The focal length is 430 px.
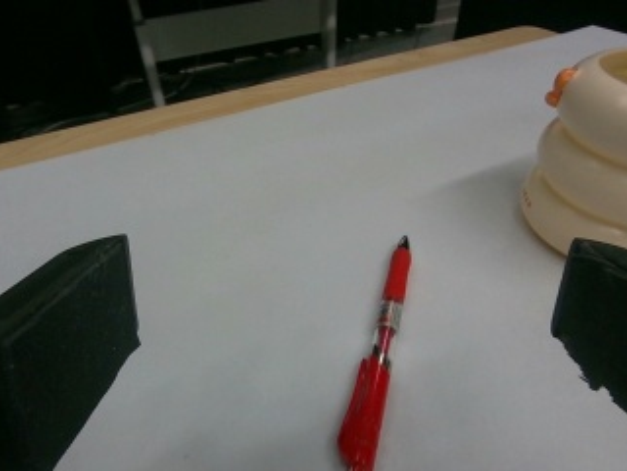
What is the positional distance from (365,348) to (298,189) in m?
0.141

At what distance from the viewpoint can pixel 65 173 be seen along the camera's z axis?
336 mm

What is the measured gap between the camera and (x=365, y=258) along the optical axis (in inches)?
10.24

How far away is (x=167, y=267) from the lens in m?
0.256

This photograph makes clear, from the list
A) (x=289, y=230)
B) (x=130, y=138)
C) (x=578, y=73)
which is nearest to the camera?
(x=578, y=73)

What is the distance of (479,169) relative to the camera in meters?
0.329

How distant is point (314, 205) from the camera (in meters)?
0.299

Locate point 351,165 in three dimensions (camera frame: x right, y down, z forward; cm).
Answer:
(3.0, -5.5, 33.7)

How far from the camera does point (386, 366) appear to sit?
0.196m

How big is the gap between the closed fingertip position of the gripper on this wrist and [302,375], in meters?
0.107

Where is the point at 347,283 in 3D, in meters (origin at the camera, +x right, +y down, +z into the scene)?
(0.020, 0.028, 0.245)

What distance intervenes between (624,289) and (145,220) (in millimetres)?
275

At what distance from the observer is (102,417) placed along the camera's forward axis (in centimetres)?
18.8

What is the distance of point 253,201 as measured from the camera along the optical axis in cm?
30.4

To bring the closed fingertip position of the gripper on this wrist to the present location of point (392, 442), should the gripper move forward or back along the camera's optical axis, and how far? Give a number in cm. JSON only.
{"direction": "forward", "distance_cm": 6.5}

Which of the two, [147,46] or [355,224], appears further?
[147,46]

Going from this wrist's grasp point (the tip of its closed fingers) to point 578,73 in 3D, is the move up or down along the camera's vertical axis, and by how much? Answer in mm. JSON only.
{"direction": "up", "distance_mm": 92}

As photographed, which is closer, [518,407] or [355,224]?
[518,407]

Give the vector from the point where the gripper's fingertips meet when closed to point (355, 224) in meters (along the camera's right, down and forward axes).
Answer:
(0.021, -0.015, 0.169)

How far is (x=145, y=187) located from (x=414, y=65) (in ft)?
1.261

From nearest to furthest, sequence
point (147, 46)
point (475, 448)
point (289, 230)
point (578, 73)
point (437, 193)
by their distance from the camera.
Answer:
point (475, 448)
point (578, 73)
point (289, 230)
point (437, 193)
point (147, 46)

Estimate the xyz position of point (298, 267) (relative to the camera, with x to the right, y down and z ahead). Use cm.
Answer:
(-0.9, 1.9, 25.4)

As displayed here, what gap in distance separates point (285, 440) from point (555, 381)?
12.7 centimetres

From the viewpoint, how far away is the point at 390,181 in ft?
1.047

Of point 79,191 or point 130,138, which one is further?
point 130,138

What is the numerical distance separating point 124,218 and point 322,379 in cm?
18.1

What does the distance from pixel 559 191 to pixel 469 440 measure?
0.147 metres
